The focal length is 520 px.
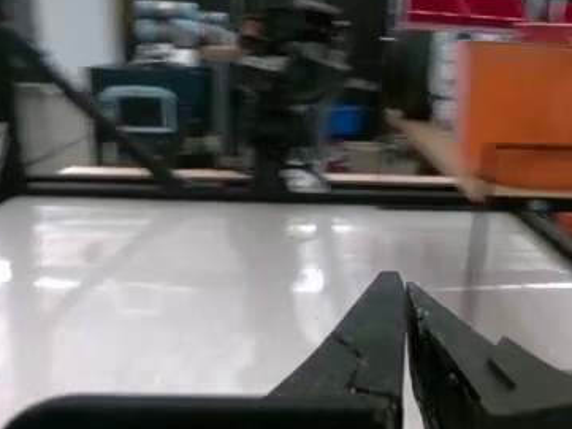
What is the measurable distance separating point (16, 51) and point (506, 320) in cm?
67.7

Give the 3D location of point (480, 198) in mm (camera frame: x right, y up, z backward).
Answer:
(133, 11, -336)

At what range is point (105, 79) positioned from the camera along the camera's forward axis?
9.143 feet

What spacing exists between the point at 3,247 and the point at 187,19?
7.970 ft

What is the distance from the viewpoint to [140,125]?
9.155ft

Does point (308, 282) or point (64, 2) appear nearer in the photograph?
point (308, 282)

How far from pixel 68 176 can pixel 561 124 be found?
71.2cm

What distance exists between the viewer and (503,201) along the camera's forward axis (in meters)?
0.33

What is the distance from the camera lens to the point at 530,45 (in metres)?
0.33

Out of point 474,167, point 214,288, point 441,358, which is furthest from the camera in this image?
point 214,288

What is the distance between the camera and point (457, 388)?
0.07 meters

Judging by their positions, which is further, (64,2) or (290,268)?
(64,2)

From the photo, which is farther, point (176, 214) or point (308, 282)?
point (176, 214)

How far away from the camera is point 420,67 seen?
0.58 metres

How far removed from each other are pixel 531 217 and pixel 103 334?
1.858ft

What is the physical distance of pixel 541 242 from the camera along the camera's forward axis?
637 millimetres

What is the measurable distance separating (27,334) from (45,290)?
0.08 meters

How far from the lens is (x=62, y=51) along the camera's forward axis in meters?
5.27

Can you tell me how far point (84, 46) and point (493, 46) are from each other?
217.80 inches

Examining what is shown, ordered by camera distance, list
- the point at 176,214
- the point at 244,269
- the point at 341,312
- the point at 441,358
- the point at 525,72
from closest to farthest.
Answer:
the point at 441,358, the point at 525,72, the point at 341,312, the point at 244,269, the point at 176,214

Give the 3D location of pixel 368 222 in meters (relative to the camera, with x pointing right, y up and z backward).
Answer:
(0.116, -0.011, -0.705)

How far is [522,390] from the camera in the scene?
0.06 m

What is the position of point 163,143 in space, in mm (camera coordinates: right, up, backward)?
(-654, 391, -2886)
